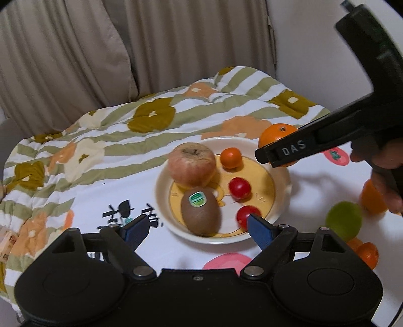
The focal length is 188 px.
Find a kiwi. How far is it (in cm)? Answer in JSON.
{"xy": [201, 214], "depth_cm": 21.6}
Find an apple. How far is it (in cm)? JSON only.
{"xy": [191, 165], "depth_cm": 24.5}
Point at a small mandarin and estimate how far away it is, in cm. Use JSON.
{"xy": [231, 158], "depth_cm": 28.8}
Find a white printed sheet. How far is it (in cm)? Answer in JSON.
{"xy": [83, 201], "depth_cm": 32.5}
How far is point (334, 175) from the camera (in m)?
0.261
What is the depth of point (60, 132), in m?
1.151
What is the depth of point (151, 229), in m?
0.257
